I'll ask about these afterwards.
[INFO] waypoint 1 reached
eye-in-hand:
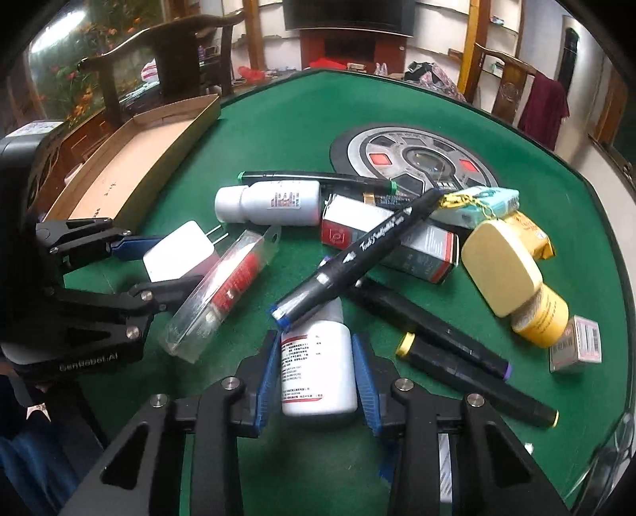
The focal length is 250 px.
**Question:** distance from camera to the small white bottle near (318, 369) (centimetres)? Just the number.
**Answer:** 10.1

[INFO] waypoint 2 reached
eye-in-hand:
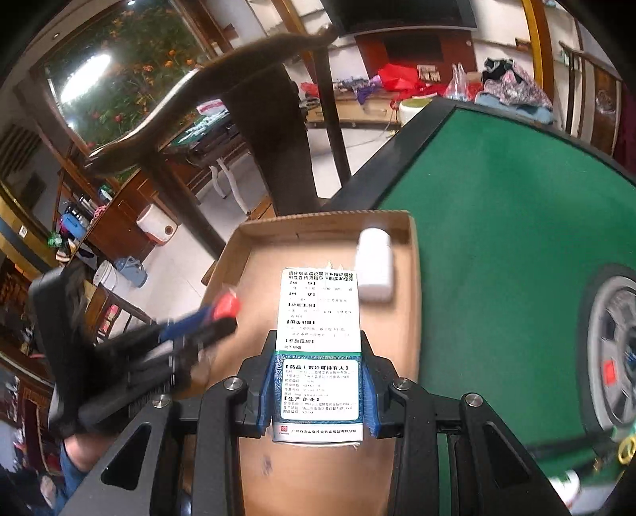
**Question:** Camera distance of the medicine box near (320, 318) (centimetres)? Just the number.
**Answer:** 10.6

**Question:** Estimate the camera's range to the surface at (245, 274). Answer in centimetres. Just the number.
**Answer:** 28.8

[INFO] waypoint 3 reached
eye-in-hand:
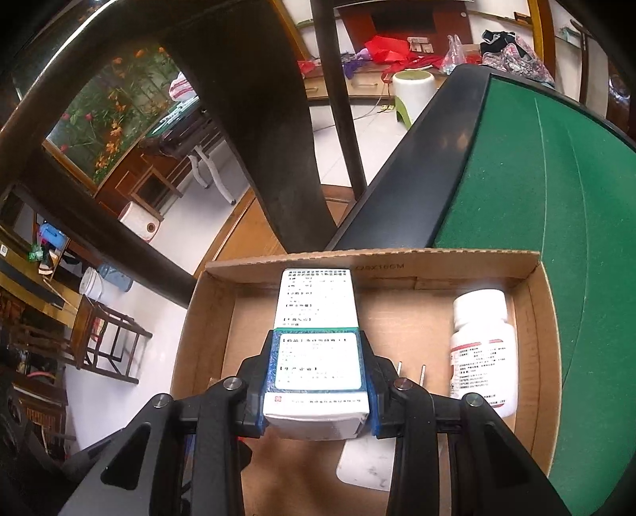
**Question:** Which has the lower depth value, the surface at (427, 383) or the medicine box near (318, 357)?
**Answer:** medicine box near (318, 357)

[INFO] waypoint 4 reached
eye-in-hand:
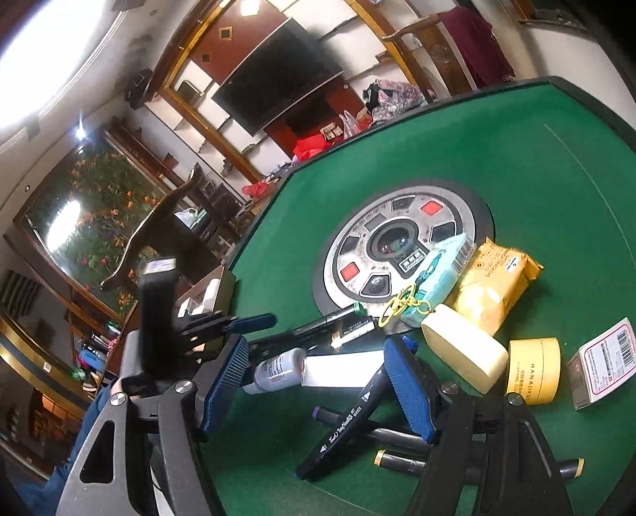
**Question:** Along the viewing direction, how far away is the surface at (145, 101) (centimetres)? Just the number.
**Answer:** 201.9

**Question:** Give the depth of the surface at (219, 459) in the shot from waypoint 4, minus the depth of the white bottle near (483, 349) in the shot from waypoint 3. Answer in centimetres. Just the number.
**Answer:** 13.5

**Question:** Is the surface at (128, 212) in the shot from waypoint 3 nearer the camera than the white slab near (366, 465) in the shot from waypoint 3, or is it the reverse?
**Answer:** white slab near (366, 465) in the shot from waypoint 3

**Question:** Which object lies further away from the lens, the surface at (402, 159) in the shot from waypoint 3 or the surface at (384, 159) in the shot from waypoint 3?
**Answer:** surface at (384, 159) in the shot from waypoint 3

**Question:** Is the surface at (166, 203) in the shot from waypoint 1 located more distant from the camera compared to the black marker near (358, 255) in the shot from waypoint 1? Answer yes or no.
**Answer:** Yes

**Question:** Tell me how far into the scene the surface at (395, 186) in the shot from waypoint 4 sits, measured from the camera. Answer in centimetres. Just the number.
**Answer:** 32.8

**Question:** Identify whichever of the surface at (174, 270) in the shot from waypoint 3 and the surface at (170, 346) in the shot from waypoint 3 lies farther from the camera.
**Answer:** surface at (170, 346) in the shot from waypoint 3

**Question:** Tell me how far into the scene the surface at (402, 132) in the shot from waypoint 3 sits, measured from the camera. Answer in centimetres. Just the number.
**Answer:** 133.8

